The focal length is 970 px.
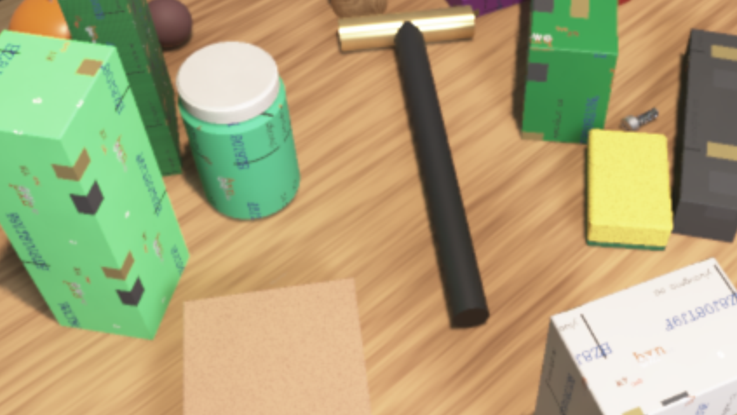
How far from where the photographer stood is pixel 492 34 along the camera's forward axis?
0.82m

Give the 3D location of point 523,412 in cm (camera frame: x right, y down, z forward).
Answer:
(9.7, 12.9, 60.4)

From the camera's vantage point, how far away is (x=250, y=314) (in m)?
0.62

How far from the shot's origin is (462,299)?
2.064ft

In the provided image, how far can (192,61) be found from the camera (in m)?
0.65

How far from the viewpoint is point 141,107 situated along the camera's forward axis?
0.68m

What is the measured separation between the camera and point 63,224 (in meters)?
0.56

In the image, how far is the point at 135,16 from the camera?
0.63 meters

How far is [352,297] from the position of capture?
0.62m

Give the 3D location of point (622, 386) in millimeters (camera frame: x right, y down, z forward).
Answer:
(116, 82, 432)
